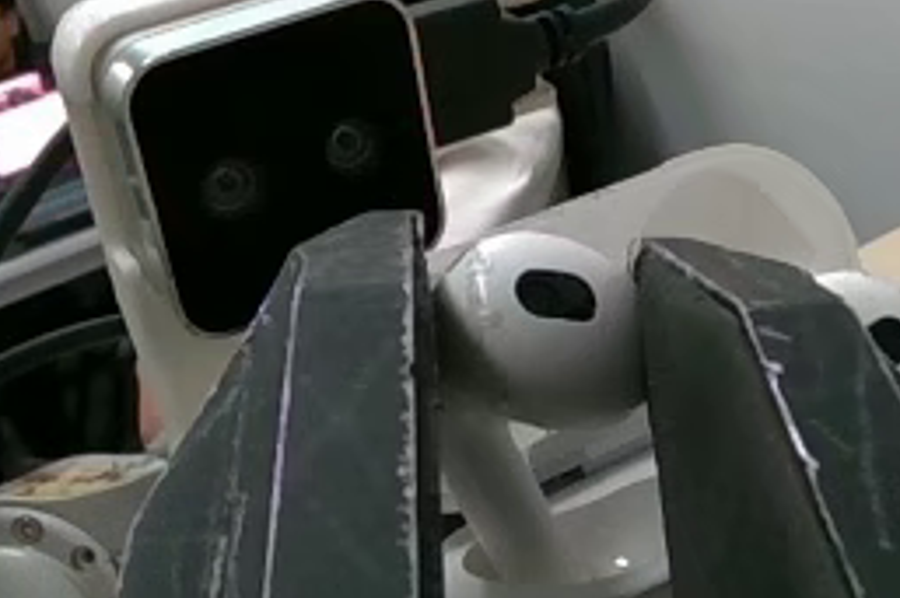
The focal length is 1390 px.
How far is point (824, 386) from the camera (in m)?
0.072
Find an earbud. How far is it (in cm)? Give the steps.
Location: (534, 312)
Endpoints: (528, 232), (546, 427)
Apparent span = √((546 - 528)² + (427 - 232)²) = 196 px
Physical span ≈ 1.4 cm
Distance from the camera = focal length × physical span / apparent span = 1390 × 1.4 / 196 = 9.9 cm
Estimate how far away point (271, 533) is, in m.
0.063
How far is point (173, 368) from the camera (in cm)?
19.4
